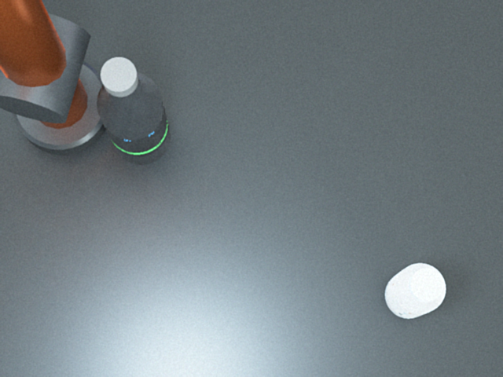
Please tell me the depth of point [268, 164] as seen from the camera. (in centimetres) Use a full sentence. The camera's distance to point [268, 164] comes out to 115.1cm.
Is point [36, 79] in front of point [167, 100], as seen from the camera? Yes
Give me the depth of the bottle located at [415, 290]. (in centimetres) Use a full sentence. The image puts the bottle located at [415, 290] at a depth of 101.4cm.
